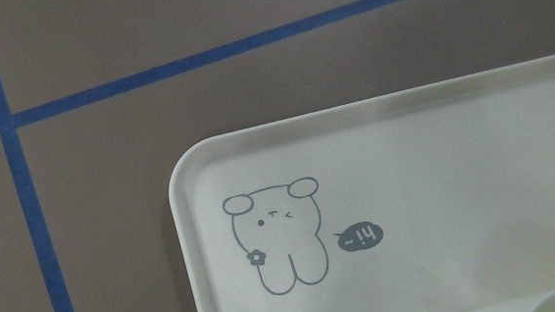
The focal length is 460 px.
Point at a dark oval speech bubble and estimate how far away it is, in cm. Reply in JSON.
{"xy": [362, 236], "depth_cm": 27.5}
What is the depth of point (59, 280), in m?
0.257
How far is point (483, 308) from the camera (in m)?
0.264
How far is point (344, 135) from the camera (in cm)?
29.3
